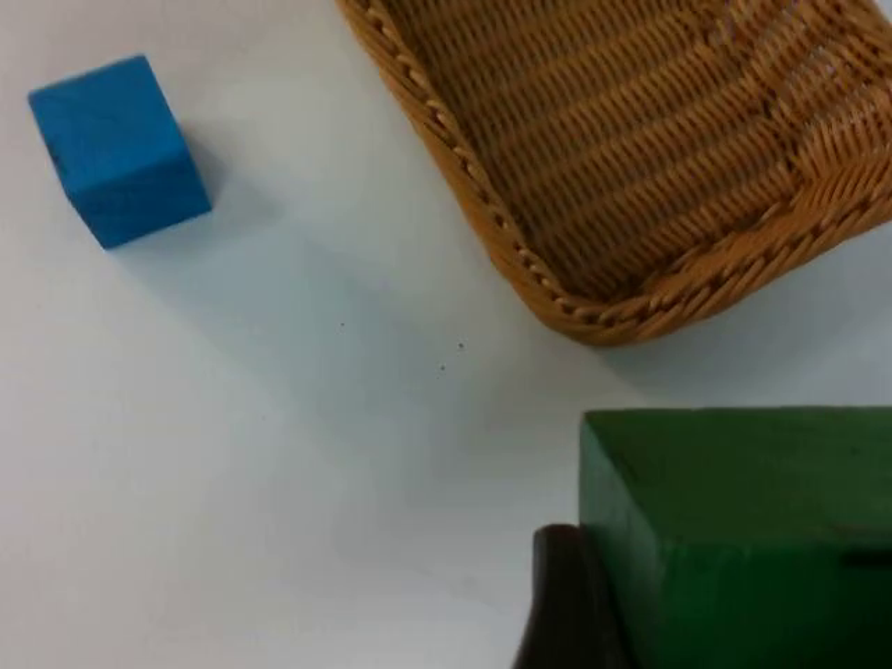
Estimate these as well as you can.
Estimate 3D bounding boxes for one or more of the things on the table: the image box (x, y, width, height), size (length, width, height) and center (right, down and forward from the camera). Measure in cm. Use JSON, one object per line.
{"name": "blue cube", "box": [29, 56, 183, 192], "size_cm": [5.2, 4.8, 4.9], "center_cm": [-13.2, -7.2, 35.5]}

